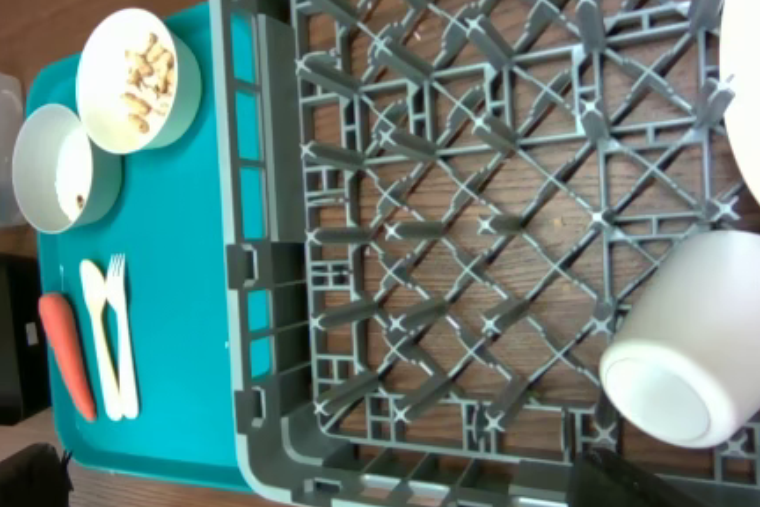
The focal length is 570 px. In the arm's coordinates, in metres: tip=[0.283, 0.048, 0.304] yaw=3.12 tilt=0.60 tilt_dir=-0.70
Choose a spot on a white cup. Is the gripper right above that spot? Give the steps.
White cup: at (730, 321)
Going straight down, the gripper lands at: (545, 294)
Offset right in the picture: about 0.085 m
Offset up in the picture: about 0.004 m
Picture right, in the arm's axes = (cos(yaw), sin(yaw)) = (cos(3.12), sin(3.12)) = (-1.000, 0.022)
Picture up, in the arm's axes = (-sin(yaw), cos(yaw)) = (-0.022, -1.000)
Move = offset right * picture right + offset up * picture up = 0.085 * (-1.000, 0.022) + 0.004 * (-0.022, -1.000) = (-0.085, -0.002) m
New position = tip + move = (0.283, 0.048) + (-0.085, -0.002) = (0.198, 0.046) m
Distance to move = sqrt((-0.085)^2 + (-0.002)^2) = 0.085 m
Lined up (within 0.02 m)? 0.085 >= 0.02, so no
